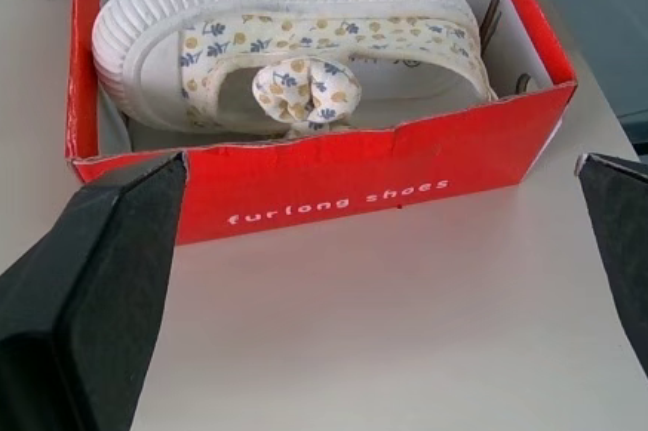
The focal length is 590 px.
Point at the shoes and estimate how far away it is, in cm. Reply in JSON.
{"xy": [294, 61], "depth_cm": 25.8}
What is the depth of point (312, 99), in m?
0.255
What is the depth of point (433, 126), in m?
0.236
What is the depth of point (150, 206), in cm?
8.3
